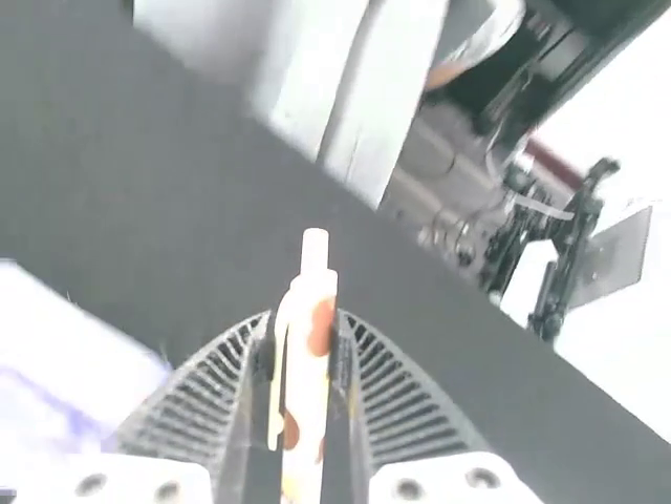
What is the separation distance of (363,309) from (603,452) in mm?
243

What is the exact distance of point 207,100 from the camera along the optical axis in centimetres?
39.7

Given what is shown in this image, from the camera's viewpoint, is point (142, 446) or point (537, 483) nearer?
point (142, 446)

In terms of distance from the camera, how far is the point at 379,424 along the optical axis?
93 mm

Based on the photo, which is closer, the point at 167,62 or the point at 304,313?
the point at 304,313

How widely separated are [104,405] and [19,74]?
252 mm

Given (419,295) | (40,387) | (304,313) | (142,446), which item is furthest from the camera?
(419,295)

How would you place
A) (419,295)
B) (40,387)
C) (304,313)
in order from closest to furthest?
(304,313) → (40,387) → (419,295)

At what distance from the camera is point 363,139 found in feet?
1.64

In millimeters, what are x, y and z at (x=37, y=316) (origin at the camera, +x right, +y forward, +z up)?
(-196, 304, -41)

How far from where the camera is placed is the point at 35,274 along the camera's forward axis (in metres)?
0.31

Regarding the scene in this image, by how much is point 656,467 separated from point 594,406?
7.8cm

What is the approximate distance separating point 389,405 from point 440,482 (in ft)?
0.08

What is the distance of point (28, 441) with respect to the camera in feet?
0.92

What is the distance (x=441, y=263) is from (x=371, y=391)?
1.077 feet

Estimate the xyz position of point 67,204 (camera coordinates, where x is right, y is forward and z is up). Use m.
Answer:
(-0.192, 0.331, 0.033)

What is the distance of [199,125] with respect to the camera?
0.39 metres

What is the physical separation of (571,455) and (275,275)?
286 millimetres

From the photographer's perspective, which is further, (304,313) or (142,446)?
(304,313)

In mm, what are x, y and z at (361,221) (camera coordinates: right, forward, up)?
(15, 408, 27)

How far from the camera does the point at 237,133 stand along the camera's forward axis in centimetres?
39.7

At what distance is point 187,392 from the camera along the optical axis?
98 millimetres

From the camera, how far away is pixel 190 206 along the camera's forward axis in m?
0.36
